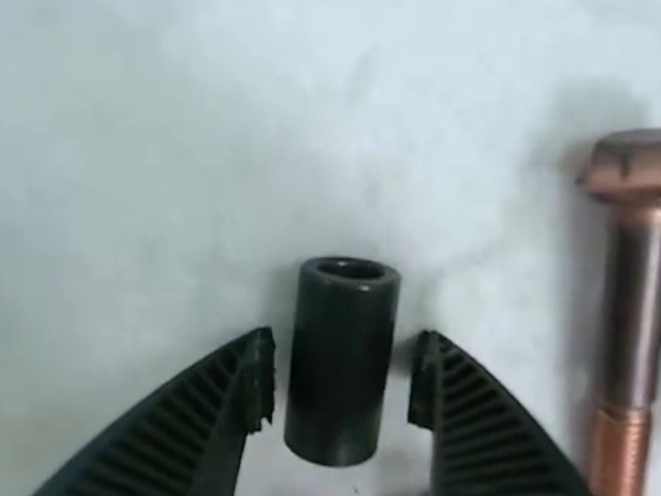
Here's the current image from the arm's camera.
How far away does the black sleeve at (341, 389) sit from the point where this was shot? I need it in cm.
12.4

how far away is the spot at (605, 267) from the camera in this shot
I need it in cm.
12.2

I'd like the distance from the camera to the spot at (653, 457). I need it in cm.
13.6

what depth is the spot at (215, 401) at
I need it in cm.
11.2

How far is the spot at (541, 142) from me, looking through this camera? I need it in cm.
12.1

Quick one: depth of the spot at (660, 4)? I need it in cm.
11.3

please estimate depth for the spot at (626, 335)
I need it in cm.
11.8

